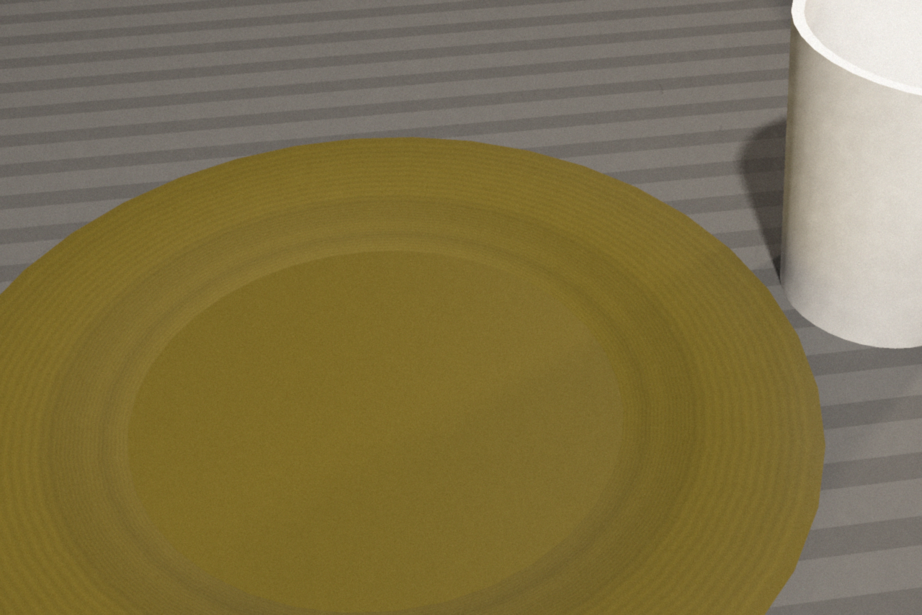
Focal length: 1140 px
1. In this picture, how far from the camera is pixel (176, 411) in cm? A rough figure will do. Spell it out.
Twenty-nine centimetres
2. Checking: how far is the plate located at (400, 398) from my camera right now in cm? A rough figure will do. Spell it out.
Thirty centimetres
3. What distance separates pixel (448, 145) from the camera in cm? A rough figure will do. Spell it out.
Thirty-seven centimetres
